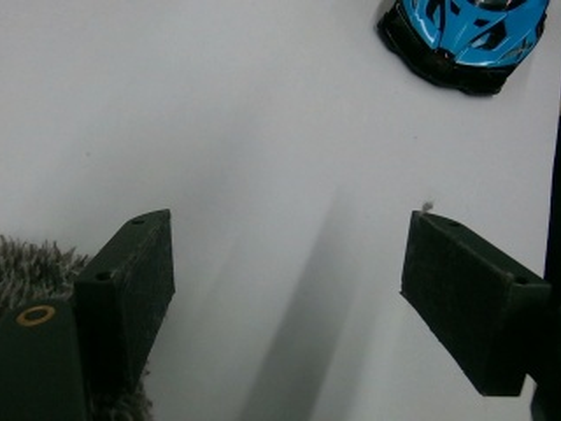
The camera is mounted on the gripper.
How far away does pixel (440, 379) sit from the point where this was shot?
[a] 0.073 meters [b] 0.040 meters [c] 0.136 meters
c

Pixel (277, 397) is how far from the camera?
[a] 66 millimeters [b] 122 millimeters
b

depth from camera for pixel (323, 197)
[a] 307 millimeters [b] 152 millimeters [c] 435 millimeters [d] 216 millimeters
b

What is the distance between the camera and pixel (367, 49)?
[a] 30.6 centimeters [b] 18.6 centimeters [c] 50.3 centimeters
b

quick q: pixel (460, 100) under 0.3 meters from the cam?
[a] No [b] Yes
b

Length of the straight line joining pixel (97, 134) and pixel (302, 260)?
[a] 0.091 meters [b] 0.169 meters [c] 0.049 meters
a

